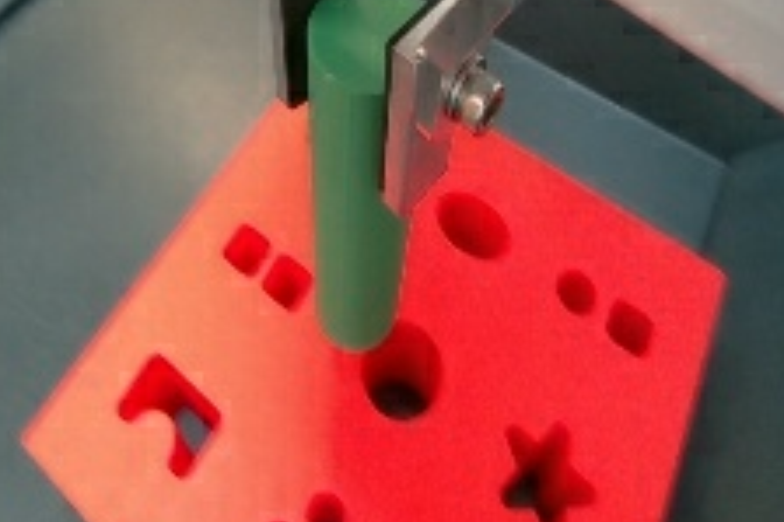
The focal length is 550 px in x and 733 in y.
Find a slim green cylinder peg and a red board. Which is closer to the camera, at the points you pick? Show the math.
Slim green cylinder peg: pixel (358, 246), depth ≈ 16.8 cm
Red board: pixel (488, 488), depth ≈ 21.8 cm
Comparison: 16.8 < 21.8
Closer to the camera: slim green cylinder peg
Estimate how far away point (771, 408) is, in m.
0.23
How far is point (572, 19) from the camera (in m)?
0.35
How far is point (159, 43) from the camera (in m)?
0.41
